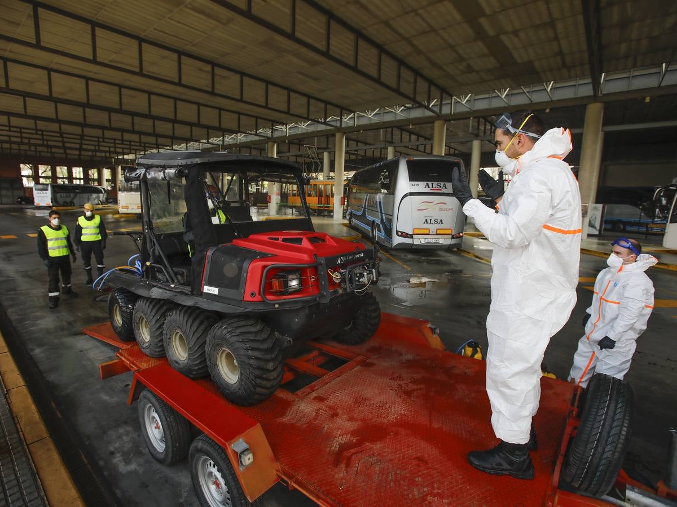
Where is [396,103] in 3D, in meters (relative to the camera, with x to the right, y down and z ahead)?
(3.04, -7.98, 19.23)

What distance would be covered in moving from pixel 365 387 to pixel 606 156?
1470 inches

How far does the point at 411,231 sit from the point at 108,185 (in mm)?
52813

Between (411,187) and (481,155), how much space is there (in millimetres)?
29734

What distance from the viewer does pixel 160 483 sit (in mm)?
2706

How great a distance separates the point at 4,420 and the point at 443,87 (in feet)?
61.5

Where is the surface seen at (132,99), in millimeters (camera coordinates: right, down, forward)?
(-11130, -8283, 18954)

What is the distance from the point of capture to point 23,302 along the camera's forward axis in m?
6.68

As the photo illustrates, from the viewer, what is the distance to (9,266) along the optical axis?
9479 mm

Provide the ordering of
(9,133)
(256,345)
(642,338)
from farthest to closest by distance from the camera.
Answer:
1. (9,133)
2. (642,338)
3. (256,345)

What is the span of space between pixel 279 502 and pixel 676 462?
245 cm

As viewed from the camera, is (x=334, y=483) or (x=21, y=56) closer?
(x=334, y=483)

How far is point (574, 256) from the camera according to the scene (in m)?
2.17

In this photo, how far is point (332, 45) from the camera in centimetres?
1233

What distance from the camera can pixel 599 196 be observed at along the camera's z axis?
29412 millimetres

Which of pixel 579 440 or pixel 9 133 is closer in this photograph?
pixel 579 440

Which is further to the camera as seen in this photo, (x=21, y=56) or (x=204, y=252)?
(x=21, y=56)

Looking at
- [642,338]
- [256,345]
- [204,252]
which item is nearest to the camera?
[256,345]

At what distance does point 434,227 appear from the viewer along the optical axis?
40.1 feet

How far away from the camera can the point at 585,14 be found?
998 centimetres

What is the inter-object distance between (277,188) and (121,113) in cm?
1597

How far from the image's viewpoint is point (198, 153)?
342 cm

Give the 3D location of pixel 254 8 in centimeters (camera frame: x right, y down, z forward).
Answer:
(-233, -677, 985)
